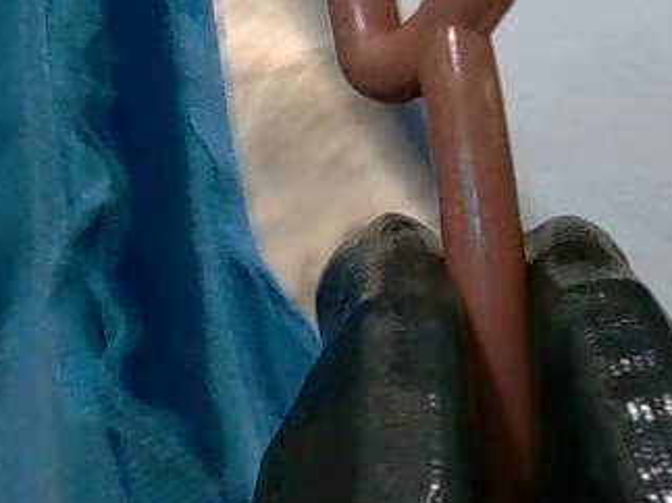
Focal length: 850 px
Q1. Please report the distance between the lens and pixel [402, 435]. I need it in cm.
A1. 6.1 cm

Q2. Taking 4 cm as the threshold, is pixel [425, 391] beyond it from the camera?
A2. yes

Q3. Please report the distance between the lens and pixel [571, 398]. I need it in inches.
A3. 2.6 in

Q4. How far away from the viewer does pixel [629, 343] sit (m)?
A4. 0.066 m

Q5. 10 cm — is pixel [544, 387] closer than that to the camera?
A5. yes

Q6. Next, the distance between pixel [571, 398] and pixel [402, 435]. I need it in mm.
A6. 14 mm

